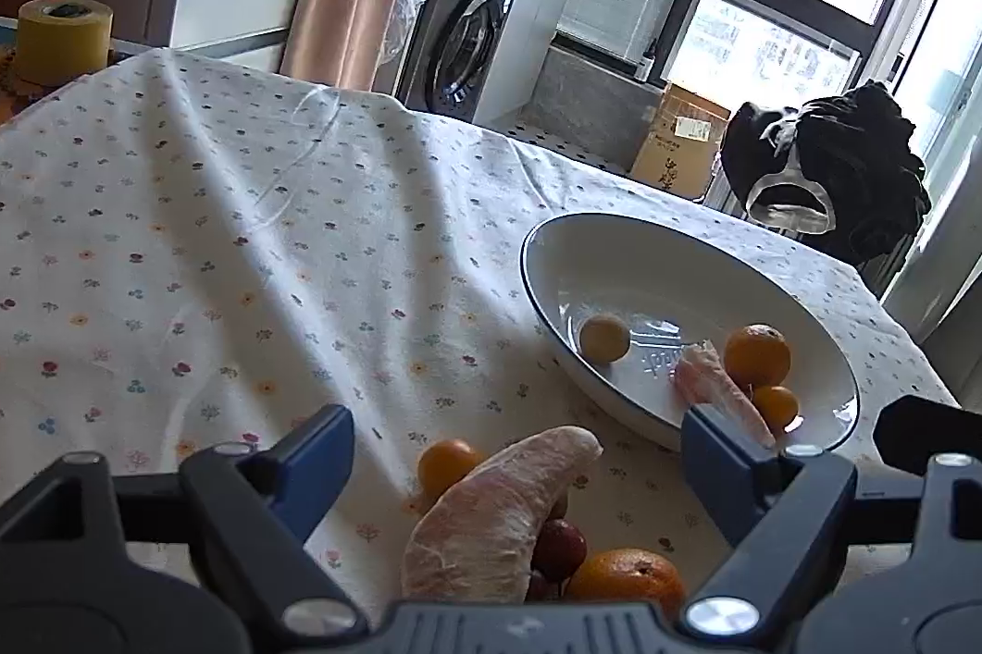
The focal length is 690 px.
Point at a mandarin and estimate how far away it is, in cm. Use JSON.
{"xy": [628, 573], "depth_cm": 20.7}
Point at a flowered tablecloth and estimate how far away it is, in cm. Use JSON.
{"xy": [140, 238], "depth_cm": 31.0}
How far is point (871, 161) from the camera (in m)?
1.201
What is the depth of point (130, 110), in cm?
40.9
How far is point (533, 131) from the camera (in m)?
2.857
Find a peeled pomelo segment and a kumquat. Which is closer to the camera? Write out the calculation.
Peeled pomelo segment: pixel (491, 518), depth ≈ 20.9 cm
Kumquat: pixel (448, 463), depth ≈ 24.3 cm
Compare the depths: 20.9 < 24.3
Closer to the camera: peeled pomelo segment
